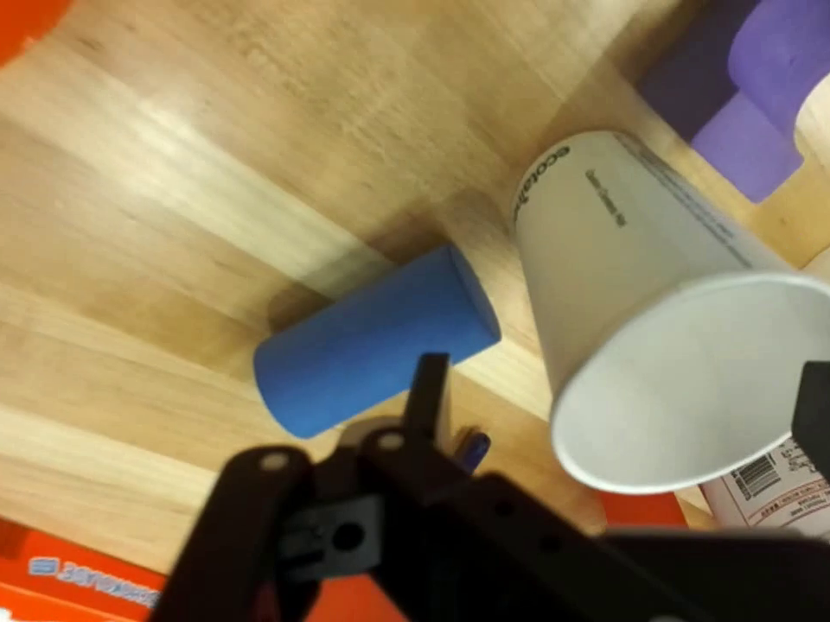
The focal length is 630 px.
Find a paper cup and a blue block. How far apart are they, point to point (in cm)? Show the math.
Paper cup: pixel (684, 322), depth ~ 18.6 cm
Blue block: pixel (338, 361), depth ~ 19.3 cm
Offset across the image ~ 10.4 cm
Depth offset = 19.3 - 18.6 = 0.7 cm
Total distance = sqrt(offset across the image**2 + depth offset**2) = sqrt(10.4**2 + 0.7**2) = 10.4 cm
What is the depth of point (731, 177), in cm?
17.9
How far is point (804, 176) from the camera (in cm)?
23.6
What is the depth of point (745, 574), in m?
0.086
